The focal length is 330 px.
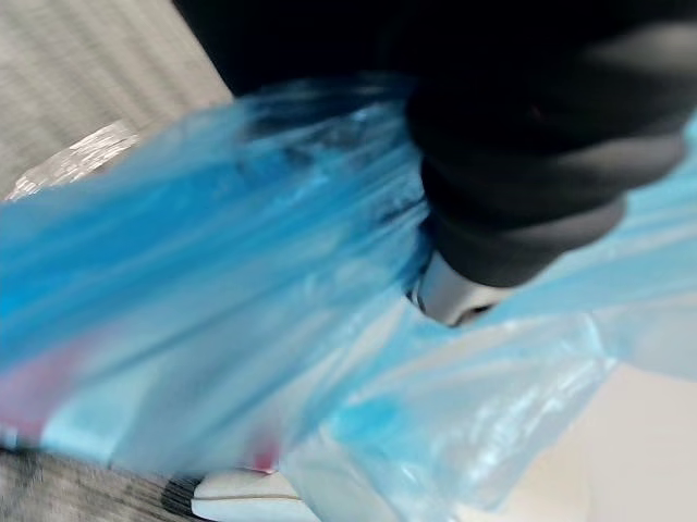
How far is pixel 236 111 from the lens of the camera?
104 mm

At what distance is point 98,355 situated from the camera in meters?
0.122

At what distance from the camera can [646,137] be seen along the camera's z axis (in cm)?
5.6

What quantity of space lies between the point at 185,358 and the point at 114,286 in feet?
0.118

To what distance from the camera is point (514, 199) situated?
0.067 meters

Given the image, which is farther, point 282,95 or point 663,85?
point 282,95

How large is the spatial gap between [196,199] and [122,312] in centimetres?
5.1

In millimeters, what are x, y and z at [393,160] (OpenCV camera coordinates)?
(10, -30, 90)

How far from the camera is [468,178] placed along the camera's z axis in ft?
0.225

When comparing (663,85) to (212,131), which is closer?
(663,85)

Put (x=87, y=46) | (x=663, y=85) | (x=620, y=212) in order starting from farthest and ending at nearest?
(x=87, y=46) → (x=620, y=212) → (x=663, y=85)

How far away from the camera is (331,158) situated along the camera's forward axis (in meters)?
0.103

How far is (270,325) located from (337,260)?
46 mm

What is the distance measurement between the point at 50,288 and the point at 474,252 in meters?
0.148

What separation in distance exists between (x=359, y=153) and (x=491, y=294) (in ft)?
0.194

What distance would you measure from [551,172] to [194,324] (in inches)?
4.80

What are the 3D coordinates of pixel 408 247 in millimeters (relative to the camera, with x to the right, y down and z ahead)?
(18, -8, 114)

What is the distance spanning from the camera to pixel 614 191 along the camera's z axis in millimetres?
65

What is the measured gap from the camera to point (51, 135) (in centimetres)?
61.9

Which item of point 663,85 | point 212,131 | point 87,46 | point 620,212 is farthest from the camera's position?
point 87,46

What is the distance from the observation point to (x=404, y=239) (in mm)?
112

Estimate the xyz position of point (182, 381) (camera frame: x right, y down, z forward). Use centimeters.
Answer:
(-6.9, 4.3, 12.9)

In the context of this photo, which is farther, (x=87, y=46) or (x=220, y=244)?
(x=87, y=46)
